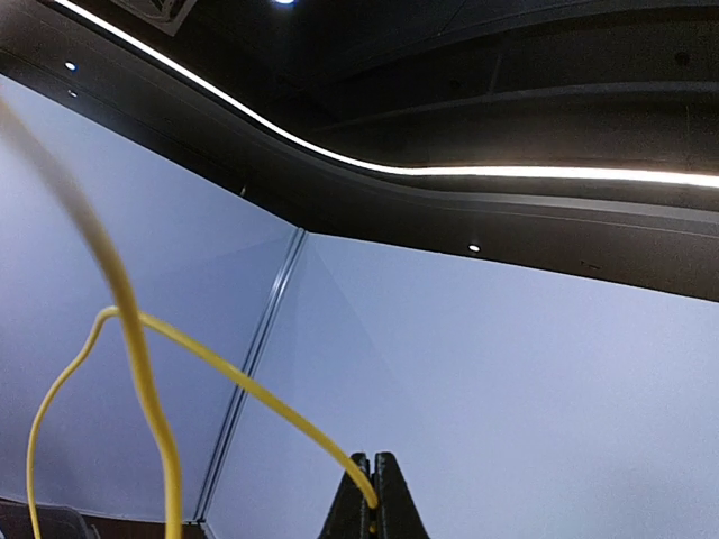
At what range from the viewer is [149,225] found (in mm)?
779

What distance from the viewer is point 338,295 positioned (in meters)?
0.86

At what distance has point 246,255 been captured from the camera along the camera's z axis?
956mm

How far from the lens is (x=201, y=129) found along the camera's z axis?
11.540 feet

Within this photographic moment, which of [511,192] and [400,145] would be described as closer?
[511,192]

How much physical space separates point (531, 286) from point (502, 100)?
7.273 ft

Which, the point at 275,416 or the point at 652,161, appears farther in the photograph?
the point at 652,161

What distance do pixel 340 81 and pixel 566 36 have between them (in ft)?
6.06

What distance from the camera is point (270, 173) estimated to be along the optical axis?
4.01 metres

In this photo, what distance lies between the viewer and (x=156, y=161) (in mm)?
764

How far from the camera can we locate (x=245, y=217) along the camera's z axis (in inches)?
36.94

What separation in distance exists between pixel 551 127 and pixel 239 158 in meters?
3.09

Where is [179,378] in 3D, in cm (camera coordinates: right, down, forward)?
(-47.7, 28.8, 87.2)

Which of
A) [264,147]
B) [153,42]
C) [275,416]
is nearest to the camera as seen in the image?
[275,416]

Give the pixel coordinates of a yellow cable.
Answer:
(135, 371)

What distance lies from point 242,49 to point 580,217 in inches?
120.46

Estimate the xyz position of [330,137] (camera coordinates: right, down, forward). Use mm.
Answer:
(-330, -1251, 3540)

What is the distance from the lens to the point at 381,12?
209.2 cm
